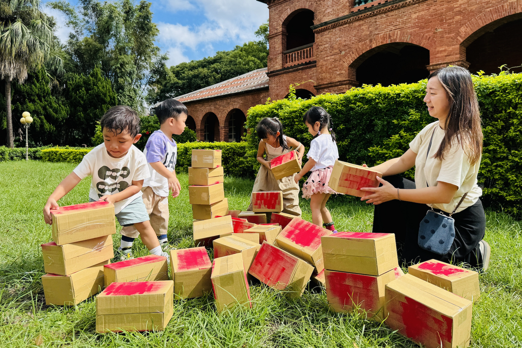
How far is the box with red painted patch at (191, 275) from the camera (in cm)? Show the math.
Edge pixels: (191, 248), (191, 297)
True size ≈ 33.2 cm
Size in pixels = 297 - 248 = 49 px
Focal length ≈ 300 px
Distance from the camera = focal length * true size / size in pixels = 300 * 33.2 / 49 = 203.3 cm
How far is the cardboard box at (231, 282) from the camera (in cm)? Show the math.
Edge pixels: (238, 253), (249, 308)
True size ≈ 34.1 cm
Size in pixels = sqrt((249 - 238)^2 + (308 - 253)^2) = 56 px
Distance from the camera = focal length * true size / size in pixels = 300 * 34.1 / 56 = 182.7 cm
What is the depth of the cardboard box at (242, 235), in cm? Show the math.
Edge pixels: (220, 235), (259, 242)
True size ≈ 34.2 cm
Size in pixels = sqrt((259 - 220)^2 + (242 - 235)^2) = 40 px
Distance from the camera = focal length * true size / size in pixels = 300 * 34.2 / 40 = 256.5 cm
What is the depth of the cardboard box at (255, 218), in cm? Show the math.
Edge pixels: (237, 216), (269, 220)
True size ≈ 36.3 cm
Size in pixels = sqrt((269 - 237)^2 + (220 - 216)^2) = 32 px
Distance from the camera = focal length * true size / size in pixels = 300 * 36.3 / 32 = 340.3 cm
